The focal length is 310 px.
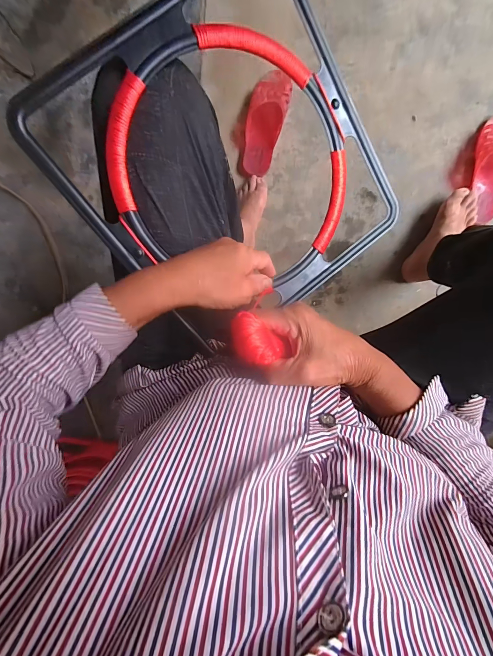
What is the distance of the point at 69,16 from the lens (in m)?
0.865

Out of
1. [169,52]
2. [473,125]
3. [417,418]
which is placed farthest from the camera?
[473,125]

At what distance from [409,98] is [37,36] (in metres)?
1.011

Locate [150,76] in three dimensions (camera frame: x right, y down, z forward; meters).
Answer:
(-0.093, -0.245, 0.314)

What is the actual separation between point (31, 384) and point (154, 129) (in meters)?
0.270

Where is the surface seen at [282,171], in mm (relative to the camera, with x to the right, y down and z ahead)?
(90, -379, 763)

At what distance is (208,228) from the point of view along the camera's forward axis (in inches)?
14.76

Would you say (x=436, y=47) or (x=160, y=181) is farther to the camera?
(x=436, y=47)

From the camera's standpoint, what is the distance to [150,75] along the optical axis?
1.031 ft

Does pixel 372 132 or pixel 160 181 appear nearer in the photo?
pixel 160 181

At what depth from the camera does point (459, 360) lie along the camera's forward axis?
346mm

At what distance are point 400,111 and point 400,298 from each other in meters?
0.441

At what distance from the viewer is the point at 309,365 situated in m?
0.272

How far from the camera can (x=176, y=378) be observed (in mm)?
355

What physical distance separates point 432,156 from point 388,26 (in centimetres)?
30.4

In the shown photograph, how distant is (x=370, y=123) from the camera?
0.767 m

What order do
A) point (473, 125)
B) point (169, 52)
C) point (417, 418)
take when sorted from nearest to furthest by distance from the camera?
1. point (417, 418)
2. point (169, 52)
3. point (473, 125)

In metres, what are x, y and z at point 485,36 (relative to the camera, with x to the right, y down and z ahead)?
(0.526, -0.636, 0.683)

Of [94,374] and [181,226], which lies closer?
[94,374]

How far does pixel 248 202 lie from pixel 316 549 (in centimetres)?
67.8

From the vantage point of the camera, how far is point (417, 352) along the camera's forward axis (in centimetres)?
38.0

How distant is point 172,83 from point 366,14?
0.706m

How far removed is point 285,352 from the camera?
0.977ft
